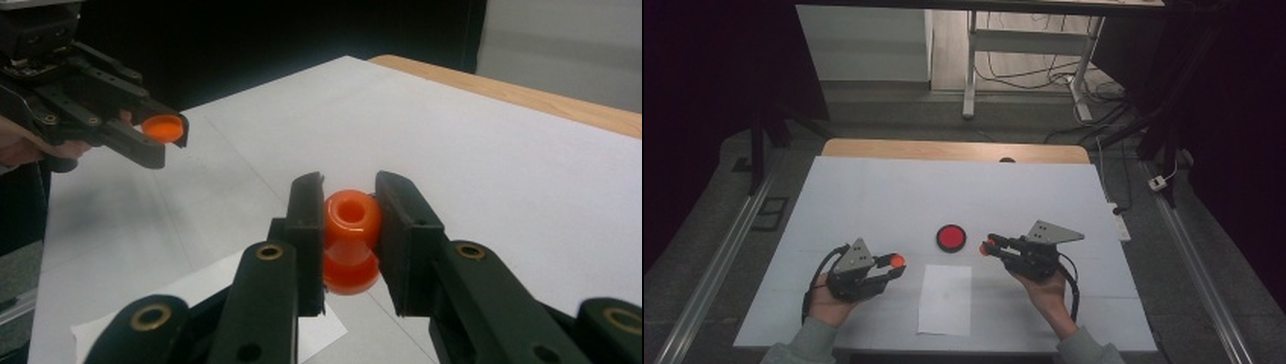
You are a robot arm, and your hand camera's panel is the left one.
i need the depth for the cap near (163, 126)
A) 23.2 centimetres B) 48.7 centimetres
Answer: A) 23.2 centimetres
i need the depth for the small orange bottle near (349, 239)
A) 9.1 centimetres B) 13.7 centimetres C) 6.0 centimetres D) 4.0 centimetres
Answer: A) 9.1 centimetres
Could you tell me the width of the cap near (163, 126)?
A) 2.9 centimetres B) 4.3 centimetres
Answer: A) 2.9 centimetres
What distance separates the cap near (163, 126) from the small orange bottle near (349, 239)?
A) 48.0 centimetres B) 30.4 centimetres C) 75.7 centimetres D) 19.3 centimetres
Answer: D) 19.3 centimetres
